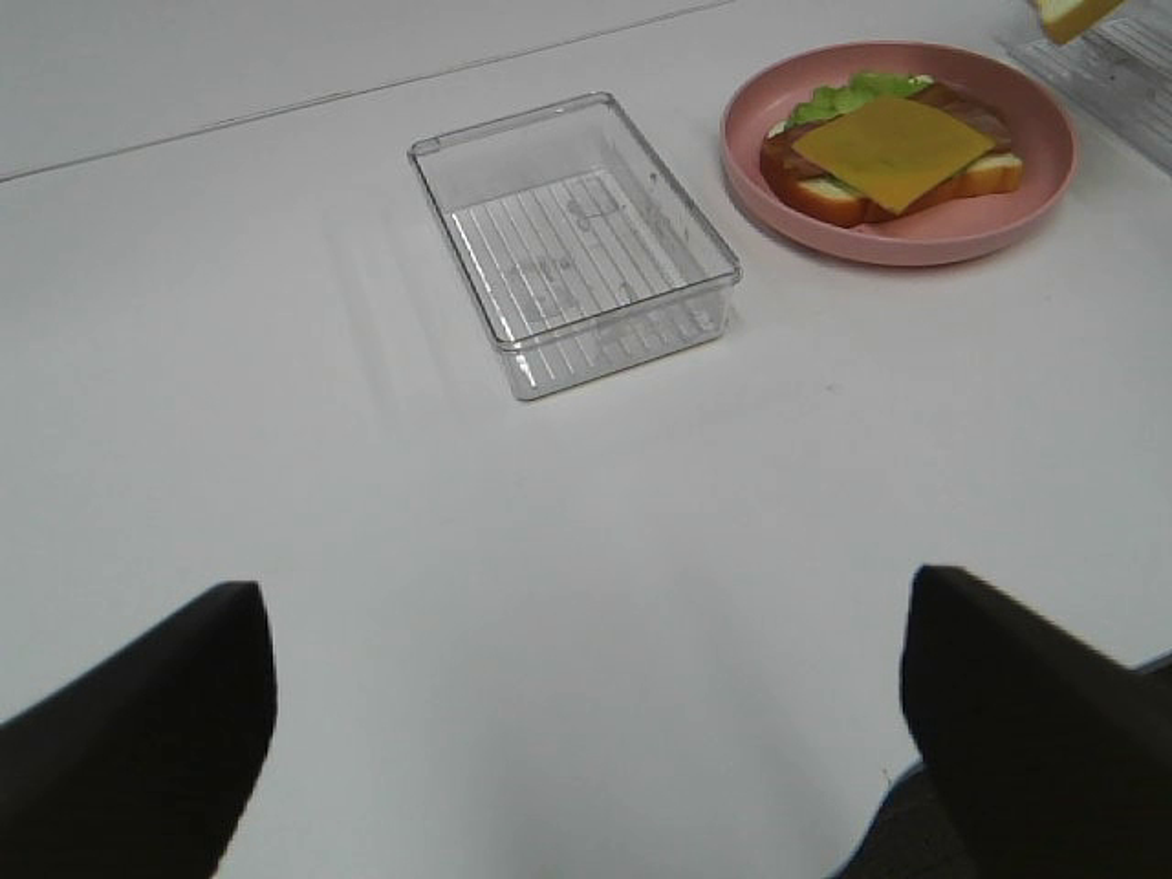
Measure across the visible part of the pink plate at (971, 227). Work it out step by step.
Actual size ≈ 20.3 cm
Edge pixels: (724, 153), (1075, 153)
Size in the image = 1075 - 724 = 351 px
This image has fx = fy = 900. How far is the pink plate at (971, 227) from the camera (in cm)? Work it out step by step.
Distance from the camera = focal length * actual size / size in the image = 900 * 20.3 / 351 = 52.1 cm
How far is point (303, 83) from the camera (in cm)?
69.2
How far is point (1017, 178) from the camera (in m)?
0.541
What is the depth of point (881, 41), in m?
0.615
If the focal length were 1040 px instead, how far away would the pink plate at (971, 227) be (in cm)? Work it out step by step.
Distance from the camera = focal length * actual size / size in the image = 1040 * 20.3 / 351 = 60.1 cm
